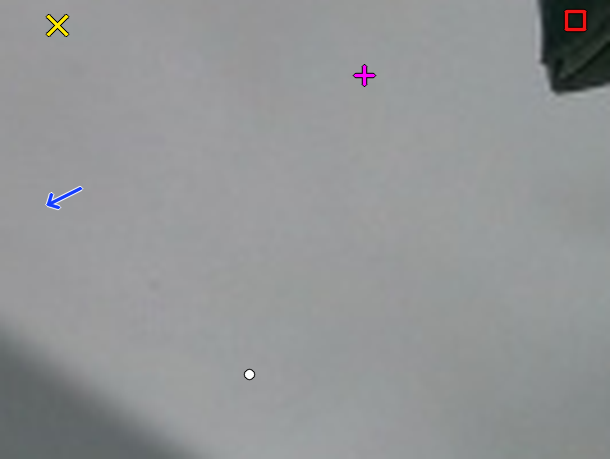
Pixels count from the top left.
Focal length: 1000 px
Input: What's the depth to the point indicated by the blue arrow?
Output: 205mm
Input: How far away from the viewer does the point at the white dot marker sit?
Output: 253mm
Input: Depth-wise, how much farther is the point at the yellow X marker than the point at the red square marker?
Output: 91mm
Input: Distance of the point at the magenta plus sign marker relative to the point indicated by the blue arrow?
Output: 71mm
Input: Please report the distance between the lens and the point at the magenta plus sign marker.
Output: 200mm
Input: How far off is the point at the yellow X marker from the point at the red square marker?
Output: 115mm
